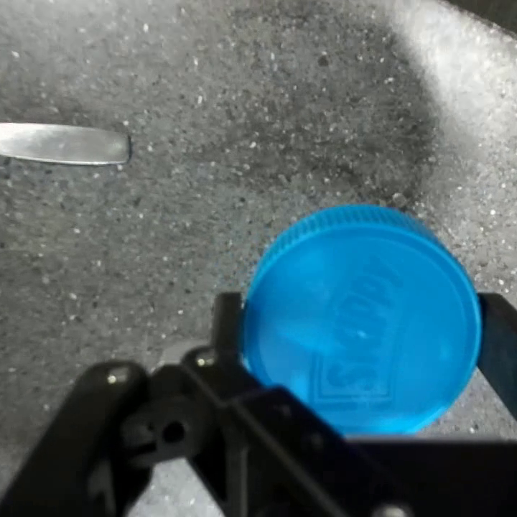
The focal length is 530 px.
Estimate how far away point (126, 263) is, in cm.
24.0
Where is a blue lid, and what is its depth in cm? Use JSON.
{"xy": [362, 312], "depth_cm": 14.7}
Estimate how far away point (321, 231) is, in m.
0.14
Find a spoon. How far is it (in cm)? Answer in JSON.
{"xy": [39, 142], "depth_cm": 22.4}
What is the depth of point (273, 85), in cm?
21.8
